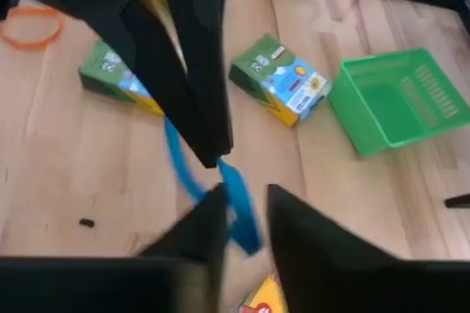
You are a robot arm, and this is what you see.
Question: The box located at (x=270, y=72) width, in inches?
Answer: 3.9 inches

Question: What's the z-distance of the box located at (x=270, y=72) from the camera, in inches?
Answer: 14.1 inches

